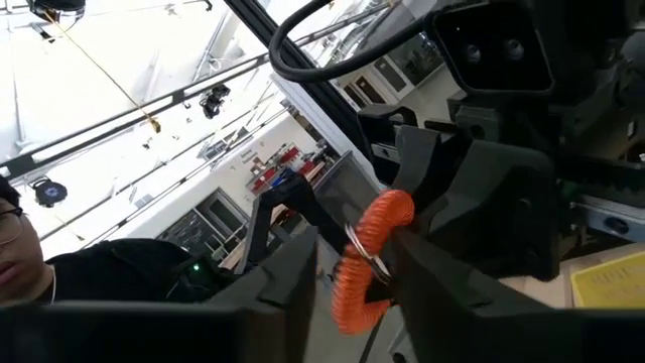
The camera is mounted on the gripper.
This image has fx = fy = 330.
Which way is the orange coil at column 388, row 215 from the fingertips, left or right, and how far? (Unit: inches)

0.4 in to the right

